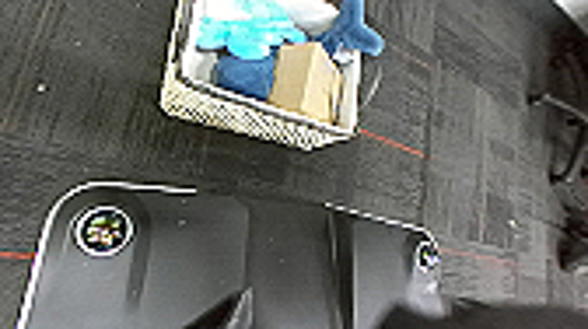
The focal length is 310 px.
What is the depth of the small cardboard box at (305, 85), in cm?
59.3
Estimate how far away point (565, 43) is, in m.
1.742
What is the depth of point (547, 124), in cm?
156.2
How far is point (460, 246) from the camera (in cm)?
112.0
